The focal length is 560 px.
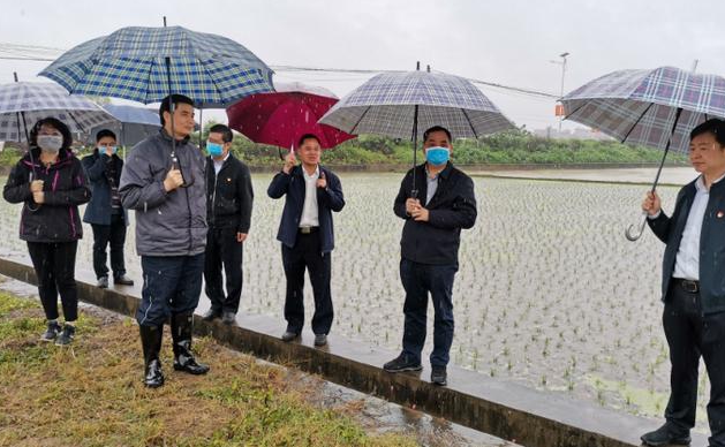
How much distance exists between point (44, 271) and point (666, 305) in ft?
13.1

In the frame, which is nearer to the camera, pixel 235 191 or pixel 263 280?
pixel 235 191

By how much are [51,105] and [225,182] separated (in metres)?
1.30

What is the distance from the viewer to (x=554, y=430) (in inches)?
117

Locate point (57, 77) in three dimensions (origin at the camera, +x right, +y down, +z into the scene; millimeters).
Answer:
(-1913, -913, 3527)

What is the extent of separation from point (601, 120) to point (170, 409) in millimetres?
2956

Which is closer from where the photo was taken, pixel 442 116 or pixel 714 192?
pixel 714 192

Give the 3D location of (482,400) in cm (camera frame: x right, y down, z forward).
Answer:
(68, 101, 322)

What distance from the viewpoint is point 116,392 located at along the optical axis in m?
3.33

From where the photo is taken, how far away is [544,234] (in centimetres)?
1071

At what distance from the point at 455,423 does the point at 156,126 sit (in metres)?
4.70

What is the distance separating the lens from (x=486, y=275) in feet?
24.2

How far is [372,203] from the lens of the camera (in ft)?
51.7

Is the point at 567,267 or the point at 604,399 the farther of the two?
the point at 567,267

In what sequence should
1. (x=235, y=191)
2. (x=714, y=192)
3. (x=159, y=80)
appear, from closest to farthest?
(x=714, y=192) → (x=159, y=80) → (x=235, y=191)

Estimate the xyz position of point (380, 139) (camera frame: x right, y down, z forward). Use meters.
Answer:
(1.23, -5.58, 37.67)

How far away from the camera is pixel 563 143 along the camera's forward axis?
4656 centimetres

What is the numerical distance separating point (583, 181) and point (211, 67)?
24789 mm

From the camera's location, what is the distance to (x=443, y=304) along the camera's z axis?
3398mm

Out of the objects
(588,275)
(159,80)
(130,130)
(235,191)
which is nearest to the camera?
(159,80)

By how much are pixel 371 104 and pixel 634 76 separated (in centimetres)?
134

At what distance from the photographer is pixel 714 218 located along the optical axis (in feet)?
8.24

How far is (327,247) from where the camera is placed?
3.96 m
